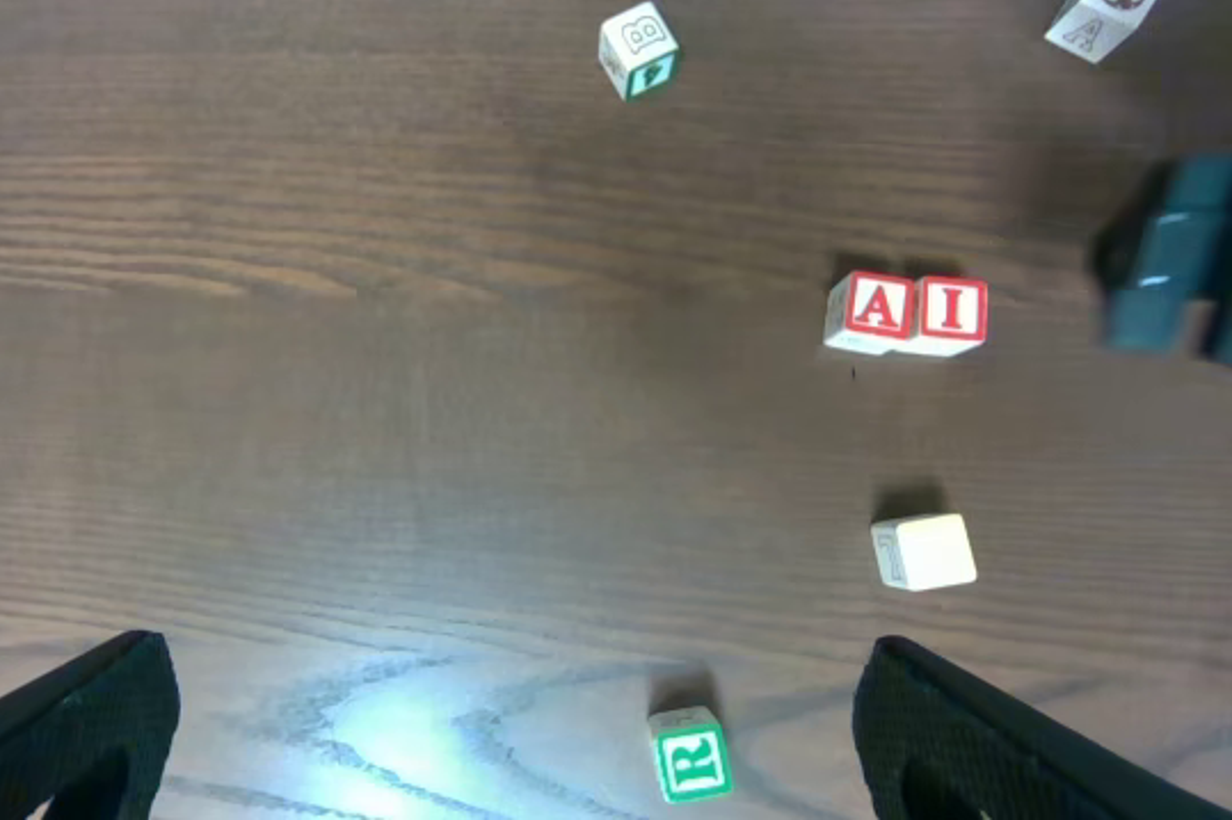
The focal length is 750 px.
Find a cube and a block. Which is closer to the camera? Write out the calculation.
Cube: pixel (636, 42), depth ≈ 37.2 cm
Block: pixel (922, 544), depth ≈ 32.8 cm
Depths: 32.8 < 37.2
Closer: block
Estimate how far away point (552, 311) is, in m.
0.39
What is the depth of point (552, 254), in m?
0.39
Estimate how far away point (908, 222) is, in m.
0.38
